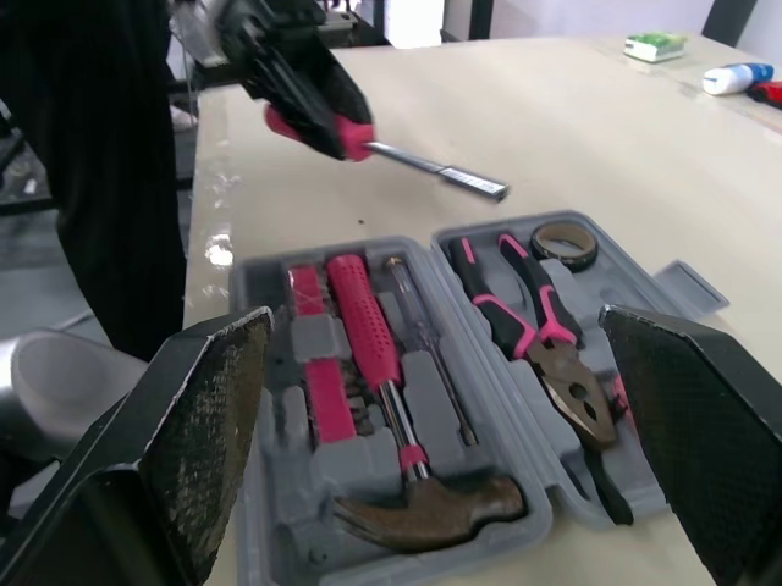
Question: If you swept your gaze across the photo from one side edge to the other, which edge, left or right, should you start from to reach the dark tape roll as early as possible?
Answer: right

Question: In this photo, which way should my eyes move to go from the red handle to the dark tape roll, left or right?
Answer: right

